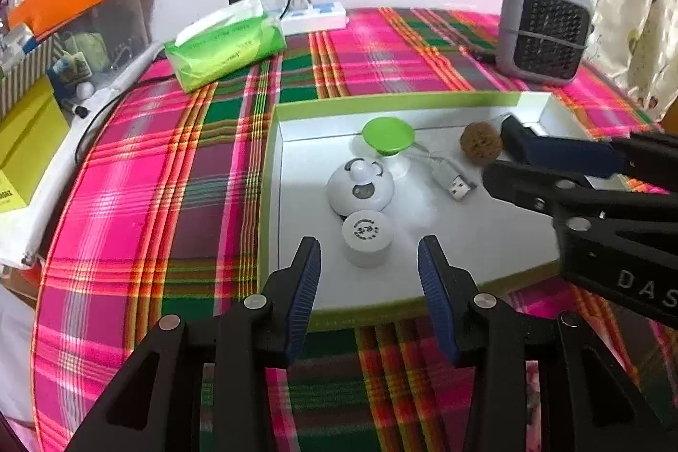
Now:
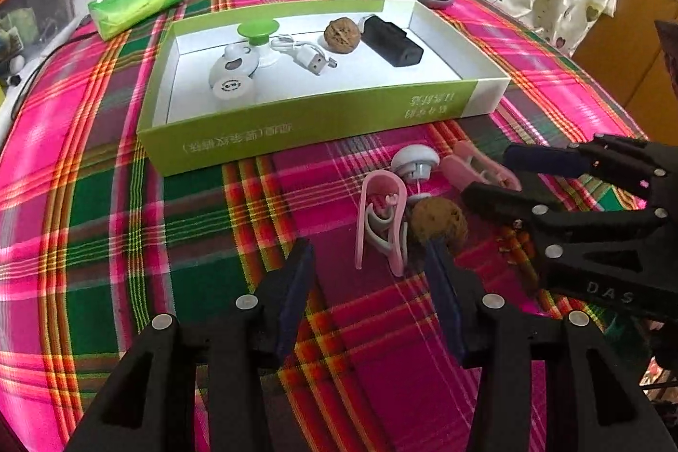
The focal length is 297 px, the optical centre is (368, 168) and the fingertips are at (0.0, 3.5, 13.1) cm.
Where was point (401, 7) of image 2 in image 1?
[535, 102]
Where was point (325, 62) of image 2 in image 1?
[466, 186]
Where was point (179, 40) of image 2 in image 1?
[283, 126]
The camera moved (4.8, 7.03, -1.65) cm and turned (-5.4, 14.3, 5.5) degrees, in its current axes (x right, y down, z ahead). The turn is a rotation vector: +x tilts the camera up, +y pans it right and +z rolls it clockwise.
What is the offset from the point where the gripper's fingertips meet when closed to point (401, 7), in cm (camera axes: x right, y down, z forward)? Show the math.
Same point in image 1: (535, 102)
Lens distortion: too large to triangulate
Estimated depth ≈ 27.2 cm
Right of the camera ≈ 3.4 cm
Down from the camera ≈ -16.5 cm
Offset = (right, down, depth) - fingertips = (3.4, -16.5, 27.2) - (0.0, 3.5, 13.1) = (3.4, -20.0, 14.1) cm
Between the fingers? no
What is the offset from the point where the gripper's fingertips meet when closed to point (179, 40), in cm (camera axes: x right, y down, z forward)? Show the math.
Same point in image 1: (283, 126)
Lens distortion: too large to triangulate
Estimated depth ≈ 20.3 cm
Right of the camera ≈ -16.4 cm
Down from the camera ≈ -11.2 cm
Offset = (right, down, depth) - fingertips = (-16.4, -11.2, 20.3) - (0.0, 3.5, 13.1) = (-16.4, -14.7, 7.2) cm
Between the fingers? no
